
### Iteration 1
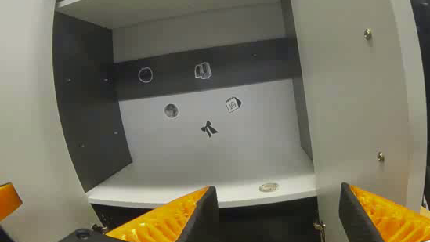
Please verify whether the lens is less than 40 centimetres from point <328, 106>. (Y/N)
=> Y
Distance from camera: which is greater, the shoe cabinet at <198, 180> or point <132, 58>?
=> point <132, 58>
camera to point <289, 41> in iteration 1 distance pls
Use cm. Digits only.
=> 58

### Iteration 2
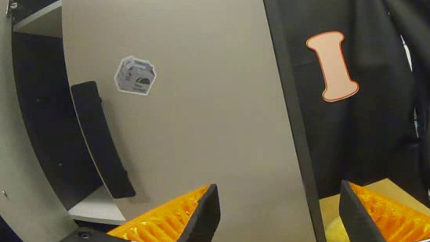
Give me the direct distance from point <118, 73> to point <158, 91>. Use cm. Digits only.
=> 5
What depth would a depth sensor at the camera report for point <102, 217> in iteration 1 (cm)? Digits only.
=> 47
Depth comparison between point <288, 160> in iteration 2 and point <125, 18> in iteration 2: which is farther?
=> point <288, 160> in iteration 2
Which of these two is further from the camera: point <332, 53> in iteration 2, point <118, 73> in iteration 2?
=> point <332, 53> in iteration 2
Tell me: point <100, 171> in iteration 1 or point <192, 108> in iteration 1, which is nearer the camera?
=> point <100, 171> in iteration 1
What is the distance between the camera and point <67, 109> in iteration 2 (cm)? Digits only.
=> 55
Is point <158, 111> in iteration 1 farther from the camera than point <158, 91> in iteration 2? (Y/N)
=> Y
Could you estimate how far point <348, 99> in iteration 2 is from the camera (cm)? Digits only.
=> 91
